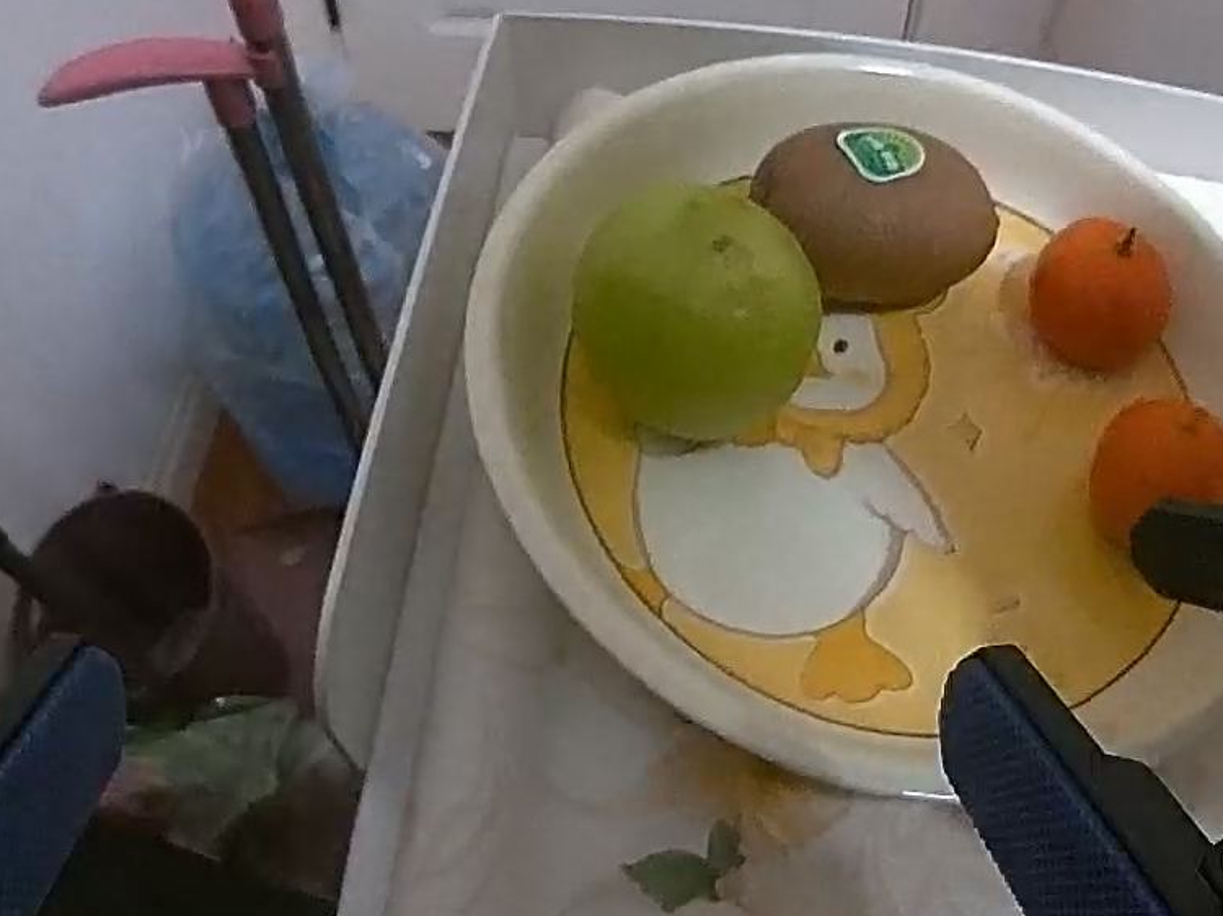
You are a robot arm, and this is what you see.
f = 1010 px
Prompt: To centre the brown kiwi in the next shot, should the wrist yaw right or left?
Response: right

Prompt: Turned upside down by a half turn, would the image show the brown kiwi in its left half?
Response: yes

